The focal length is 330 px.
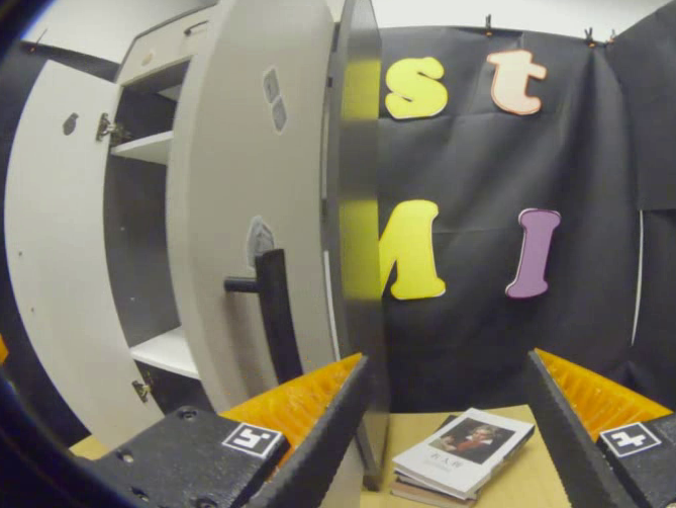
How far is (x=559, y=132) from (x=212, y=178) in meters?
0.94

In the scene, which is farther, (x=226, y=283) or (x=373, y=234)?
(x=373, y=234)

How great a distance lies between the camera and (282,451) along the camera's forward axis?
7.8cm

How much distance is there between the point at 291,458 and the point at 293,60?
0.32m

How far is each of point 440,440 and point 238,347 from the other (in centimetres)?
56.4

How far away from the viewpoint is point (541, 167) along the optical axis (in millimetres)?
742

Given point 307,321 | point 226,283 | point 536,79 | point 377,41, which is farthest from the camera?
point 536,79

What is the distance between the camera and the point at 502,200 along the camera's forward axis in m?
0.79

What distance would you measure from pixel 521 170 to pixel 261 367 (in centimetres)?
86.1

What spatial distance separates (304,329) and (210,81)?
261 mm

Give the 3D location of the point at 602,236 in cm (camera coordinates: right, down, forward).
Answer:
(73.8, -4.7, 69.1)

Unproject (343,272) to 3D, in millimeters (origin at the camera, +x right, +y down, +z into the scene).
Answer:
(6, 26, 395)

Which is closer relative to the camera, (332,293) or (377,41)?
(332,293)

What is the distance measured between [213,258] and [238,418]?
10.4 cm

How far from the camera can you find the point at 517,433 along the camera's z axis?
48.3 centimetres

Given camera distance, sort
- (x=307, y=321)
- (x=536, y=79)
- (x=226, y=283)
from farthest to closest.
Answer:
(x=536, y=79) > (x=307, y=321) > (x=226, y=283)

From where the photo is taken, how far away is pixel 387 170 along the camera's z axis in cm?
89.0

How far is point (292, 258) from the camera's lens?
0.981 ft

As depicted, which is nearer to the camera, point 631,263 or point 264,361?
point 264,361

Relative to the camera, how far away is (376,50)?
56.1 centimetres

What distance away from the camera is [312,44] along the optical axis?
0.29 metres

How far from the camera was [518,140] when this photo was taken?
756mm

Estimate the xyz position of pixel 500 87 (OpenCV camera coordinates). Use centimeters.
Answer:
(44.3, -56.3, 74.8)
